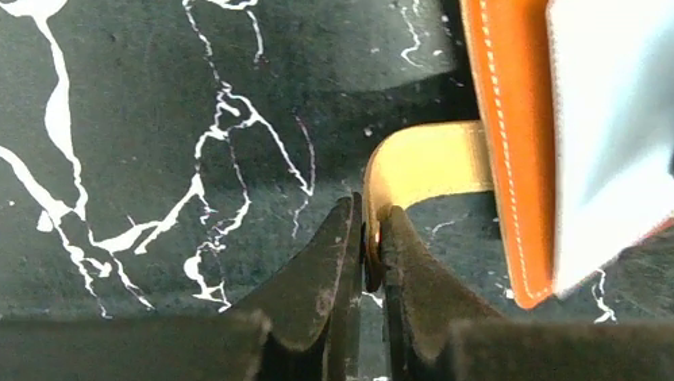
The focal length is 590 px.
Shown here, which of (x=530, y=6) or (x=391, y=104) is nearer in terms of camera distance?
(x=530, y=6)

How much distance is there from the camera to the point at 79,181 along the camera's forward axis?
0.565 ft

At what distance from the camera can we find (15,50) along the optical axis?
0.149m

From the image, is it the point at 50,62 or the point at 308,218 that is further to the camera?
the point at 308,218

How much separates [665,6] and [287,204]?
0.113 metres

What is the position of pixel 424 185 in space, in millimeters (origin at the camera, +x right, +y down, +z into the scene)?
(23, -1, 150)

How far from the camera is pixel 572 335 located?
0.033 metres

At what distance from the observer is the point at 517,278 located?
0.159 meters

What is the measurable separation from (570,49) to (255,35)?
0.076 meters

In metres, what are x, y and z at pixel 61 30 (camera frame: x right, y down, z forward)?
(-0.068, -0.040, 0.146)

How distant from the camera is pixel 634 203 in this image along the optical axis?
158mm

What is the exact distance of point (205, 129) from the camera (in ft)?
0.531

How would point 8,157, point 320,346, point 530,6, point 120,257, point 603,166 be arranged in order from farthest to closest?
point 120,257 → point 8,157 → point 603,166 → point 530,6 → point 320,346

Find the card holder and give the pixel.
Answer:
[507, 73]

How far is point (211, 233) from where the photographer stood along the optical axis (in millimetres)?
183

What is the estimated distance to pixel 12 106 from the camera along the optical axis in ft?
0.519

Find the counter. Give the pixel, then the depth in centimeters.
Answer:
[61,19], 14.4 centimeters

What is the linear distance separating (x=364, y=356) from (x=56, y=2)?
15.0 cm

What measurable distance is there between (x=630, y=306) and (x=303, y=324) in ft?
0.550
